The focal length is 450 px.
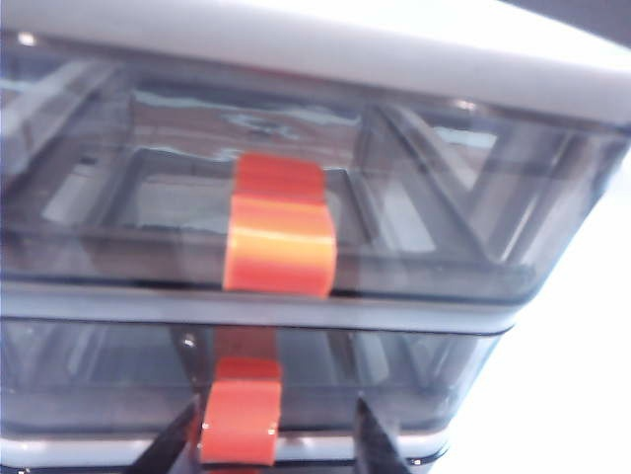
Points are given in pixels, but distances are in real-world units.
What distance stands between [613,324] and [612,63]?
0.27 meters

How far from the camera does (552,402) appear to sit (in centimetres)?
22.8

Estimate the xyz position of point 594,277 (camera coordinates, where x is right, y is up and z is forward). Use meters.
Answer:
(0.204, -0.030, 0.340)

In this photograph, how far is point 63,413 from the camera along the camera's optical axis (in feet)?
0.36

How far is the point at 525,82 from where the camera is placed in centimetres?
7.2

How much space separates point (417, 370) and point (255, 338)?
4.6 cm

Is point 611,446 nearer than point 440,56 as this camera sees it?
No

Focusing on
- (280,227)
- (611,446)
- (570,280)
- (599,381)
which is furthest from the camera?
(570,280)

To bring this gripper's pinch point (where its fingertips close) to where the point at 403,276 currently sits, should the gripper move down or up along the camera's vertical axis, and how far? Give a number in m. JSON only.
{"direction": "up", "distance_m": 0.030}

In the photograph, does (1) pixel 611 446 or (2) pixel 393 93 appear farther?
(1) pixel 611 446

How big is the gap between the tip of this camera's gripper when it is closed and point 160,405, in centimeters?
3.6

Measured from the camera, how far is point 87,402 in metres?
0.11

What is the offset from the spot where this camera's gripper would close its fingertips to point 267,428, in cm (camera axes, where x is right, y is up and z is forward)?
(-0.3, -0.3, 0.1)

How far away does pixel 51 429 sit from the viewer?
0.11m

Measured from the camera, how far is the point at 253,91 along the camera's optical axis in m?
0.07

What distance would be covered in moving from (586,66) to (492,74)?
0.68 inches

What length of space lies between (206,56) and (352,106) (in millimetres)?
23

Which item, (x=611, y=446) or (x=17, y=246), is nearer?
(x=17, y=246)

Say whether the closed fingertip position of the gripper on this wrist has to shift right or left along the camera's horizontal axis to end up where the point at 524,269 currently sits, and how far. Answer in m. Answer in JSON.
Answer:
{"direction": "right", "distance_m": 0.054}

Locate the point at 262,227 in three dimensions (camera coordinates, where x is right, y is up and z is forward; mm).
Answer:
(-9, 2, 65)

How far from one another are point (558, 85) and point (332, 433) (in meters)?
0.10

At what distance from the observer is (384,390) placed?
0.401 ft

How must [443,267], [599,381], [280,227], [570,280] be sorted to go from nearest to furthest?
1. [280,227]
2. [443,267]
3. [599,381]
4. [570,280]

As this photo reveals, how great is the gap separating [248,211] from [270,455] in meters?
0.06

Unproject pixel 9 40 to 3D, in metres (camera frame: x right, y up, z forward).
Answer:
(-0.042, 0.026, 0.059)

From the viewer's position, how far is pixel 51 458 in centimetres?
10.9

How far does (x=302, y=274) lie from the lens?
2.68 inches
